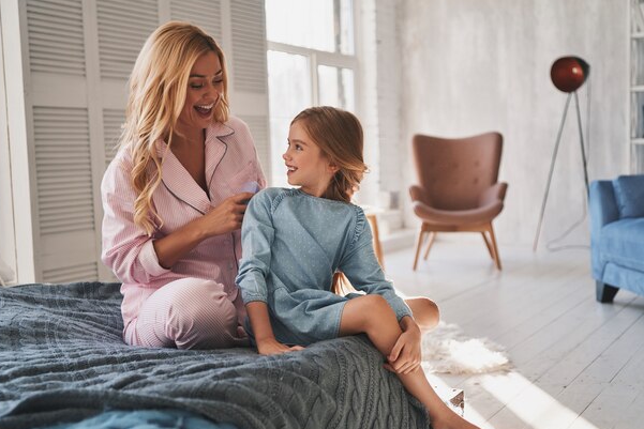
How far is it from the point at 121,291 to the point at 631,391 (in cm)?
172

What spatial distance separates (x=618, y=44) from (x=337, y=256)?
14.4 feet

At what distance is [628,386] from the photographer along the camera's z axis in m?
2.51

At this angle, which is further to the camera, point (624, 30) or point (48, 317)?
point (624, 30)

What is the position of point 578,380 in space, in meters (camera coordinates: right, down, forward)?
(0.92, 0.60, 2.60)

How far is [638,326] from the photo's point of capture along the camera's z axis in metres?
3.31

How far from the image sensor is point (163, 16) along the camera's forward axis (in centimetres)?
363

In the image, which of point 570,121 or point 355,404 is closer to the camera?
point 355,404

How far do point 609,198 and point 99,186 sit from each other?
260 centimetres

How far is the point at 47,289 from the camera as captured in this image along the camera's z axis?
2184mm

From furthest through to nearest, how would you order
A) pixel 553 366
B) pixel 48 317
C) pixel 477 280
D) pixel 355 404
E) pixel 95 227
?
pixel 477 280
pixel 95 227
pixel 553 366
pixel 48 317
pixel 355 404

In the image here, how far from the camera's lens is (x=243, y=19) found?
4120 millimetres

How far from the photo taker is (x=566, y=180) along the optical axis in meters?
5.66

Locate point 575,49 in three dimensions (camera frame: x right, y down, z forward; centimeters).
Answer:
(195, -127, 556)

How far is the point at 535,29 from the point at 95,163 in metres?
3.85

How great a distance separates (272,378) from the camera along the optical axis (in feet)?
4.18

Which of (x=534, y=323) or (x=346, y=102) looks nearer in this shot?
(x=534, y=323)

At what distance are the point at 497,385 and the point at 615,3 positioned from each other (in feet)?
12.6

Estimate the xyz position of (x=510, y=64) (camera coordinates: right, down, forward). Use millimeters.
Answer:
(1530, -1217, 5866)

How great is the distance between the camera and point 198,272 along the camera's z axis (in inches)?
76.4

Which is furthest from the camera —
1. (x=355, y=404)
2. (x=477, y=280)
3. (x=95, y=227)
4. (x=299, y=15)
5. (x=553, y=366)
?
(x=299, y=15)

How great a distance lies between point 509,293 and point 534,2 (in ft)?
8.90

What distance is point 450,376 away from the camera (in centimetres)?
271
